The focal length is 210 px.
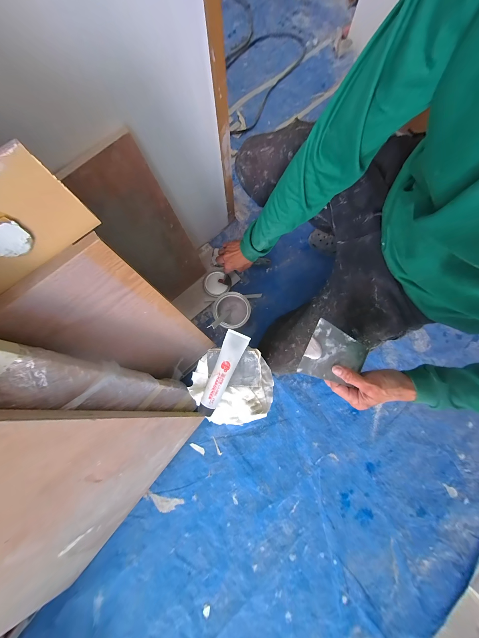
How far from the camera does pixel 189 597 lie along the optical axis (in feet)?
1.841

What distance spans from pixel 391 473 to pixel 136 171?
0.963 metres

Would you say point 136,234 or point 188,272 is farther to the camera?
point 188,272

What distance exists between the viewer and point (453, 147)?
0.670 feet

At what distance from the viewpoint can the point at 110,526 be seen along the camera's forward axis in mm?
556

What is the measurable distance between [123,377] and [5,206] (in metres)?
0.255

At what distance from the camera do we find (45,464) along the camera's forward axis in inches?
11.37

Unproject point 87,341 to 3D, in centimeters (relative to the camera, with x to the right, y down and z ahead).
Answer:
(-23.4, 3.5, 32.2)

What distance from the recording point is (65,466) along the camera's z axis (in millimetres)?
323

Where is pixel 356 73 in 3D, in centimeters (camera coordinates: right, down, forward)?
(13.2, -27.7, 23.7)

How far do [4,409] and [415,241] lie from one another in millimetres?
592

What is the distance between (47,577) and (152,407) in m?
0.441

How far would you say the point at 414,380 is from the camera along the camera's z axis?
0.334 m

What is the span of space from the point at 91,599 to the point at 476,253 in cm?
108.3

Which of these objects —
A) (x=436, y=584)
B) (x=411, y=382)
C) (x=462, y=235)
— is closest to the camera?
(x=462, y=235)

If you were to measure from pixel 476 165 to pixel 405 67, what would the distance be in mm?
110

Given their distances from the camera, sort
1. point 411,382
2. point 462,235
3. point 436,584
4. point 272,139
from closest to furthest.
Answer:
point 462,235 < point 411,382 < point 272,139 < point 436,584

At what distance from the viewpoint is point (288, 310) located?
2.313 feet

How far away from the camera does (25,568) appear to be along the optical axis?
0.377 meters

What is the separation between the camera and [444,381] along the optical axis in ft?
1.038

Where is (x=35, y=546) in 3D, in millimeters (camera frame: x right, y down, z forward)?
(-358, 400, 368)

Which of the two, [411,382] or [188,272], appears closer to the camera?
[411,382]
